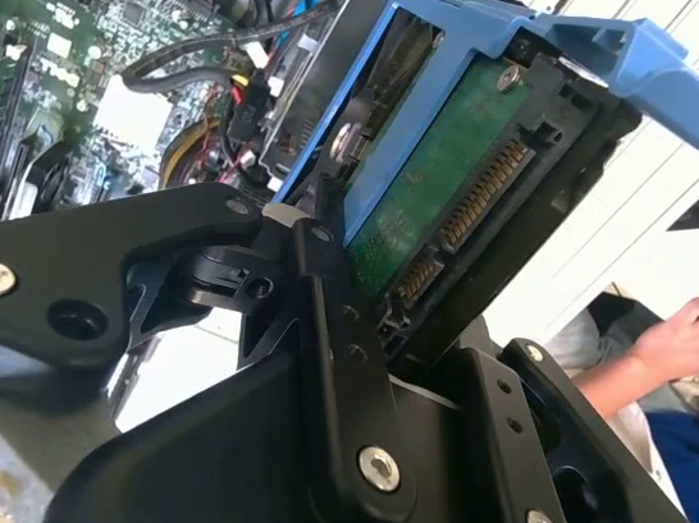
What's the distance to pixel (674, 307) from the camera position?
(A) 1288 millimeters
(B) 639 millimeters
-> (B)
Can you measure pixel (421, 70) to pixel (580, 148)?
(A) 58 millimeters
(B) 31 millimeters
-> (A)
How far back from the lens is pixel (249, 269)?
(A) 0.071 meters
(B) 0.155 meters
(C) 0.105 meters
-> (C)
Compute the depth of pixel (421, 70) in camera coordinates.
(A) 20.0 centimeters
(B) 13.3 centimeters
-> (B)
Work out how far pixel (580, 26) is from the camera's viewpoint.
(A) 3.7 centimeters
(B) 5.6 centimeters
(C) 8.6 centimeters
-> (C)
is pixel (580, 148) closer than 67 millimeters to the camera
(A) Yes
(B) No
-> (B)
